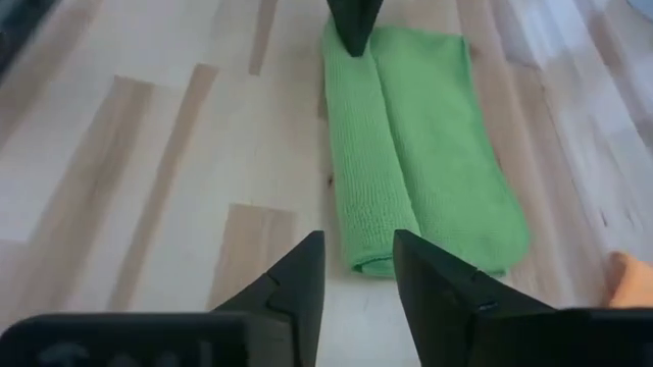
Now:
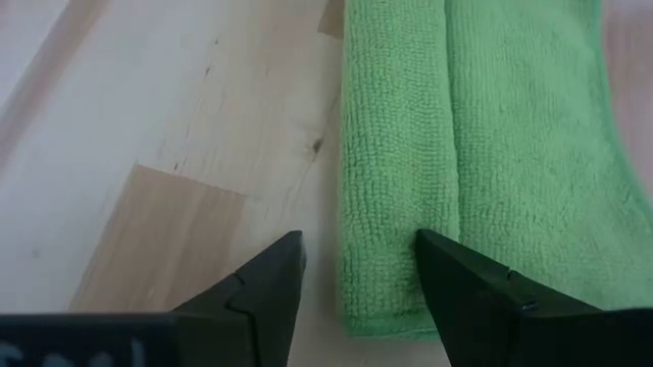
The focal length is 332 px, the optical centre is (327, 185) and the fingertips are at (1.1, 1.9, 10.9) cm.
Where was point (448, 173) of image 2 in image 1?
[400, 185]
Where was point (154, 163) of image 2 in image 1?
[243, 202]
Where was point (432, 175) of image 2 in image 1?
[390, 187]
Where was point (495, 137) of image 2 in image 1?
[422, 163]
